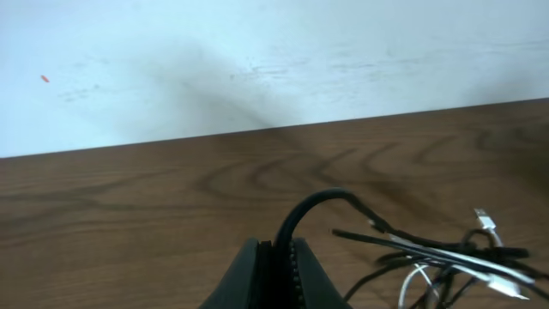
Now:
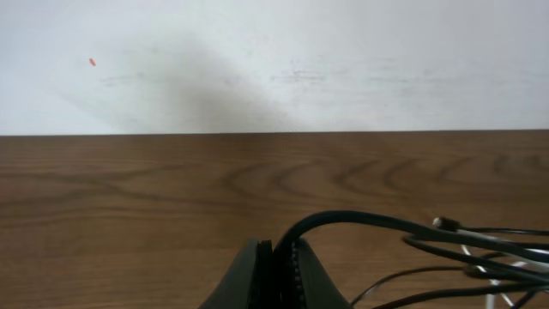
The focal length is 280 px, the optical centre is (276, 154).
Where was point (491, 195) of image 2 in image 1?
[473, 173]
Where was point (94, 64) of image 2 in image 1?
[49, 81]
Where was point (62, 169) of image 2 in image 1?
[36, 188]
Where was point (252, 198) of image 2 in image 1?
[227, 199]
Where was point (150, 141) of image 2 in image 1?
[123, 151]
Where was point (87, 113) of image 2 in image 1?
[55, 130]
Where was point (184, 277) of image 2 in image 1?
[162, 284]
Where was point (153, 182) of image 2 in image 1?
[128, 192]
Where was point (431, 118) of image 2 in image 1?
[404, 101]
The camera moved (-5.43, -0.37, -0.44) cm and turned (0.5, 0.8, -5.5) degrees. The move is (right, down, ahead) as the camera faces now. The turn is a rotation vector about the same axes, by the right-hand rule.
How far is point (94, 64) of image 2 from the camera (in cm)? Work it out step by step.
Match in image 1: (49, 81)
Lens distortion: small
Corrected for the turn = (49, 81) rotated by (-0.5, -0.8, 5.5) degrees = (51, 61)
Shift in x = 51 − 94 = -43 px
Pixels from centre = 51 − 276 = -225 px
Depth = (focal length × move right − pixels from centre × move ahead) ÷ shift = (280 × (-5.43) − (-225) × (-0.44)) ÷ (-43) = (-1520.4 − 99) ÷ (-43) = -1619.4 ÷ (-43) = 37.7 cm
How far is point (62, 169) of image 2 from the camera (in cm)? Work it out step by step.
Match in image 1: (36, 188)
Lens distortion: small
Corrected for the turn = (36, 188) rotated by (-0.5, -0.8, 5.5) degrees = (27, 167)
Shift in x = 27 − 62 = -35 px
Pixels from centre = 27 − 276 = -249 px
Depth = (focal length × move right − pixels from centre × move ahead) ÷ shift = (280 × (-5.43) − (-249) × (-0.44)) ÷ (-35) = (-1520.4 − 109.56) ÷ (-35) = -1629.96 ÷ (-35) = 46.6 cm
